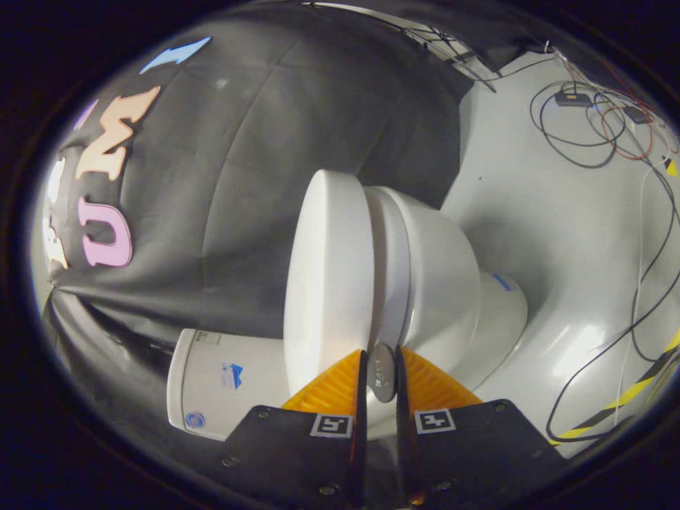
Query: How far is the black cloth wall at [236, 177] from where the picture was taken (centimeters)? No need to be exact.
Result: Approx. 59 centimeters
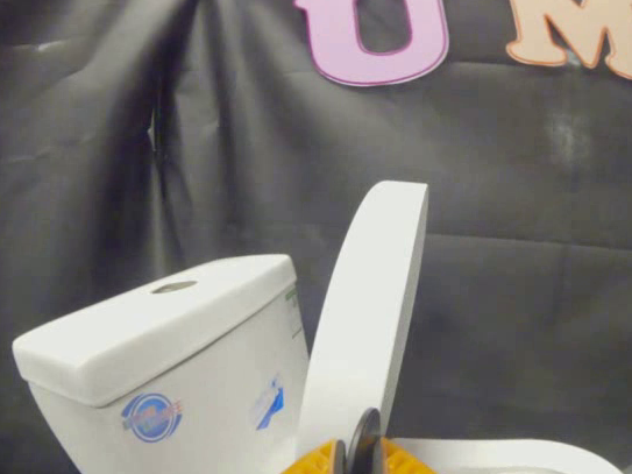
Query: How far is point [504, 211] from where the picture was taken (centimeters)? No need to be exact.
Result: Approx. 66 centimeters
